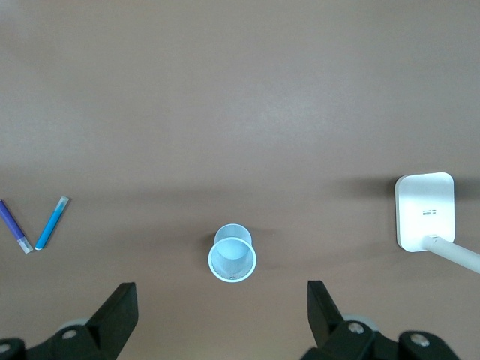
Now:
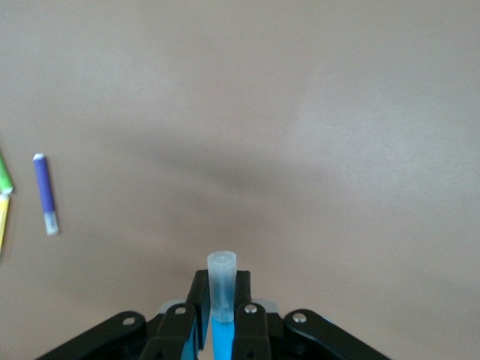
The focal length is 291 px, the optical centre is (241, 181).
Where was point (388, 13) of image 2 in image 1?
[196, 33]
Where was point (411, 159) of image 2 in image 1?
[241, 110]
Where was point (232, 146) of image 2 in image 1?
[136, 141]
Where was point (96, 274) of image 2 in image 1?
[76, 266]
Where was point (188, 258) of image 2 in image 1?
[136, 224]
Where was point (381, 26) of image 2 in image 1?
[194, 42]
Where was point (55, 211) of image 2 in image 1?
[25, 235]
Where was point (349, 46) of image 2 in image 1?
[181, 58]
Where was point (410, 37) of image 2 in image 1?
[212, 43]
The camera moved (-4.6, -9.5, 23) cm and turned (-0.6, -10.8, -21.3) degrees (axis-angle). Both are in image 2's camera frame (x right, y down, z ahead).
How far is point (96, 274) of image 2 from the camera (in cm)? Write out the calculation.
Same point in image 1: (76, 266)
Lens distortion: small
Without the rotation = (76, 266) rotated by (0.6, 10.8, 21.3) degrees = (125, 205)
Disparity in y = 205 − 274 = -69 px
Pixels from centre = 205 − 181 = 24 px
Depth = (focal length × move down − pixels from centre × move ahead) ÷ disparity = (291 × (-9.5) − 24 × 23) ÷ (-69) = (-2764.5 − 552) ÷ (-69) = -3316.5 ÷ (-69) = 48.1 cm
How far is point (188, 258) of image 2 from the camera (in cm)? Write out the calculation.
Same point in image 1: (136, 224)
Lens distortion: small
Without the rotation = (136, 224) rotated by (0.6, 10.8, 21.3) degrees = (186, 190)
Disparity in y = 190 − 258 = -68 px
Pixels from centre = 190 − 181 = 9 px
Depth = (focal length × move down − pixels from centre × move ahead) ÷ disparity = (291 × (-9.5) − 9 × 23) ÷ (-68) = (-2764.5 − 207) ÷ (-68) = -2971.5 ÷ (-68) = 43.7 cm
